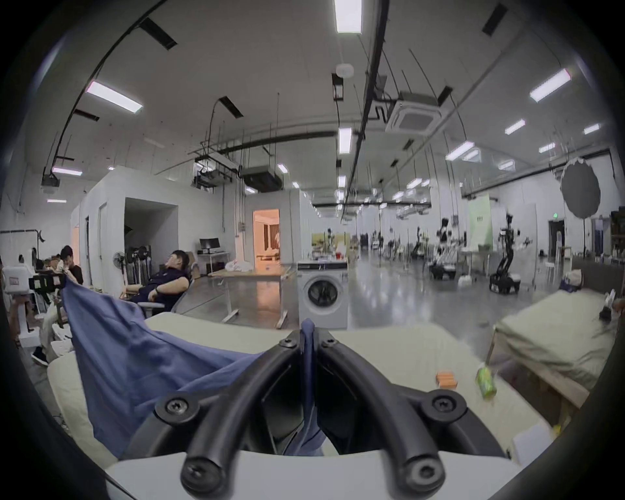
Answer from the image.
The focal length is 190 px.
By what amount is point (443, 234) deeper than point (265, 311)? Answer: Roughly 1.12m.
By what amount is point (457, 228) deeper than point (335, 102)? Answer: Roughly 1.02m.
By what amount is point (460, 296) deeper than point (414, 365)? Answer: Roughly 2.12m.
